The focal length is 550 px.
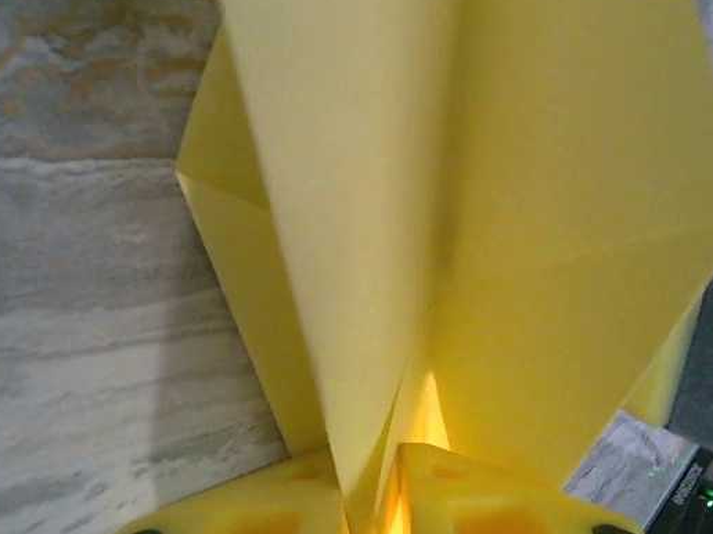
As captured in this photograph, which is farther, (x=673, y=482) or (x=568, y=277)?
(x=673, y=482)

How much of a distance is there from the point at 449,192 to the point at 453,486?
1.58 inches

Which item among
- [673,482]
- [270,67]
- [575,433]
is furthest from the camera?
[673,482]

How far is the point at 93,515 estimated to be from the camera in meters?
0.07

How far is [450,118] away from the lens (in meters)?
0.07

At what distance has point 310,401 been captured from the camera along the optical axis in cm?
7.8

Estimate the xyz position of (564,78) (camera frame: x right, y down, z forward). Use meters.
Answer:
(0.024, -0.022, 0.063)

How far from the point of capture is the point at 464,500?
70mm

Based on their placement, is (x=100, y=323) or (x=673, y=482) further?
(x=673, y=482)

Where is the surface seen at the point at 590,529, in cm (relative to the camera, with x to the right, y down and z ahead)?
(2.7, 3.0, 6.2)

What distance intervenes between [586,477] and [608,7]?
0.19 meters

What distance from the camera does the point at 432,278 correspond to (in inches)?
3.20

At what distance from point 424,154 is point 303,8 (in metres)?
0.02

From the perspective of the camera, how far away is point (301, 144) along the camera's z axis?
0.06 m

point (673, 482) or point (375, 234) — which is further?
point (673, 482)

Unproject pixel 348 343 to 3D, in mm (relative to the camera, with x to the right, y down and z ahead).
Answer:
(-1, 10, 68)

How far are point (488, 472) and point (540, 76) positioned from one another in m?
0.05

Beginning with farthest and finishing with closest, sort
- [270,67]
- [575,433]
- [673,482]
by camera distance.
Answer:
[673,482], [575,433], [270,67]

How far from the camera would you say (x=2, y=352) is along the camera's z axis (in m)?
0.05

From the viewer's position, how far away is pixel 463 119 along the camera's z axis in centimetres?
7.1

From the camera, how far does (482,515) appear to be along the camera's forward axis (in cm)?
7.1

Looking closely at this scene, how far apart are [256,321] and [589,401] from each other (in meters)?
0.05
